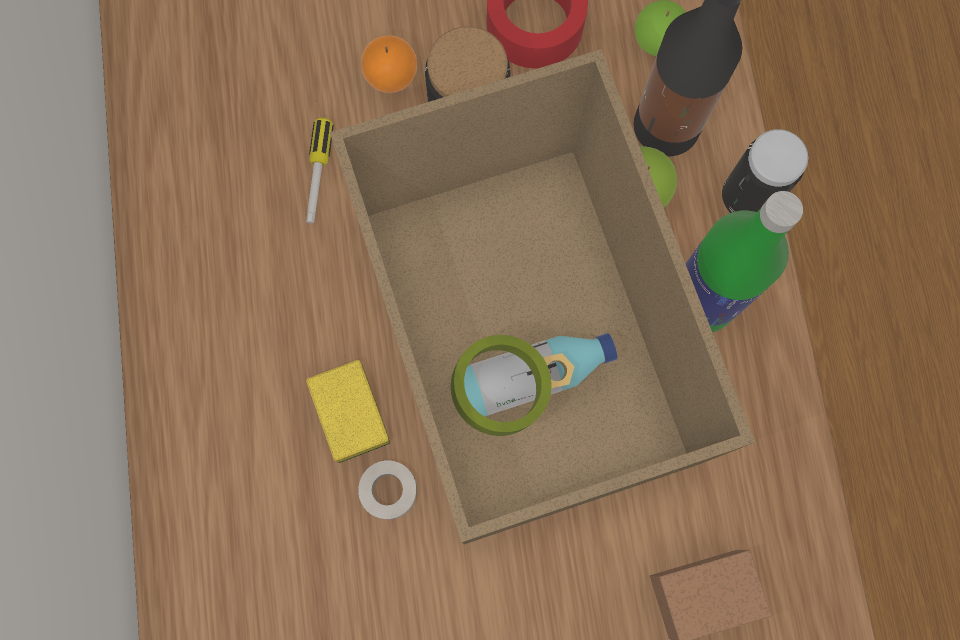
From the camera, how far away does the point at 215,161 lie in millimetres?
1147

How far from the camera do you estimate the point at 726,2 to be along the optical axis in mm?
873

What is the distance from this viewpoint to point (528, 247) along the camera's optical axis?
1.12m

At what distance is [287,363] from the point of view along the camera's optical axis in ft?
3.60

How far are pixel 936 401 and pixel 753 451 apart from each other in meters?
0.99

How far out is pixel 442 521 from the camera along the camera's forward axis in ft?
3.48

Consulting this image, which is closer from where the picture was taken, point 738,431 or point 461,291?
point 738,431

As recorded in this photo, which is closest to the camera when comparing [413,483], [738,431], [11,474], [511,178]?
[11,474]

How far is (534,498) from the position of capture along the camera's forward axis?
3.487ft

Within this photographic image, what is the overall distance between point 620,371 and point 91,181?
59.5cm

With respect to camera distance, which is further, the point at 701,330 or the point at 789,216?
the point at 701,330

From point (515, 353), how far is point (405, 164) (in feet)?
0.72

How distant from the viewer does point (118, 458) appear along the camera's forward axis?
1.04 metres

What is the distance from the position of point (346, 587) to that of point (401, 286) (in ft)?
1.05

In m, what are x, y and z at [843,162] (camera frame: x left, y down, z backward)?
(-0.712, -0.309, -2.004)

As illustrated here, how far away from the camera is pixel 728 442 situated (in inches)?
33.85

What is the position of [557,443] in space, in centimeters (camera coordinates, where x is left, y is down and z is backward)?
(-8.2, 13.0, -107.6)
